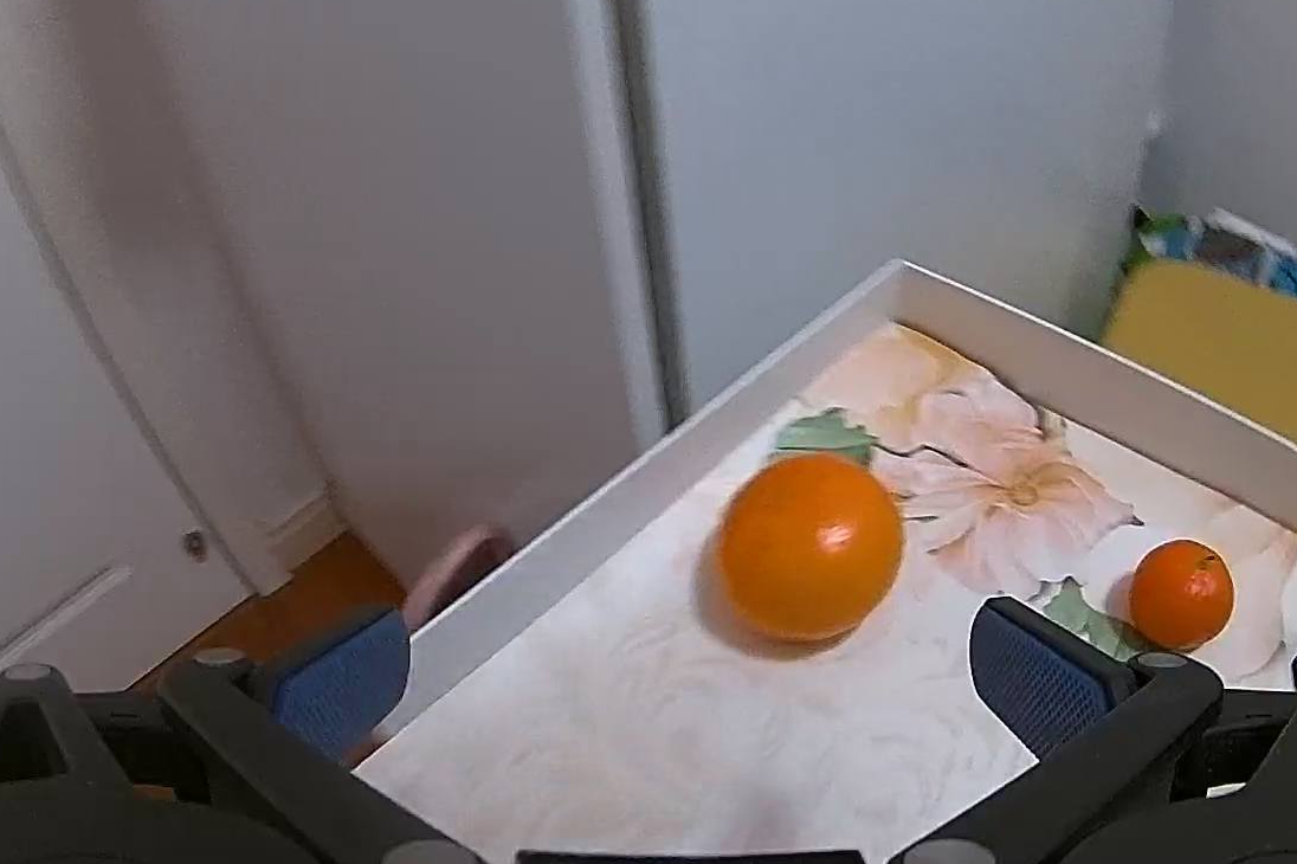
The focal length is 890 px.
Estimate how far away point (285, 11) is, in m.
0.458
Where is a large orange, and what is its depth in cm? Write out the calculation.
Position in the image: (810, 545)
Edge pixels: (740, 615), (876, 479)
Apparent size = √((876 - 740)² + (615 - 479)²) = 192 px
Actual size ≈ 6.0 cm
Depth = focal length × actual size / apparent size = 890 × 6.0 / 192 = 27.8 cm
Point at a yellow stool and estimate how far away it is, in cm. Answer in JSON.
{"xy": [1283, 394], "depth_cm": 79.6}
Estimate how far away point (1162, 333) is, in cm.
88.6
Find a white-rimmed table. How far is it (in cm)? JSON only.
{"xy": [1090, 376], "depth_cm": 32.5}
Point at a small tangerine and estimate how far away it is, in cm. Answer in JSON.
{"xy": [1182, 592], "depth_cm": 24.6}
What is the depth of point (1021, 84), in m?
0.620
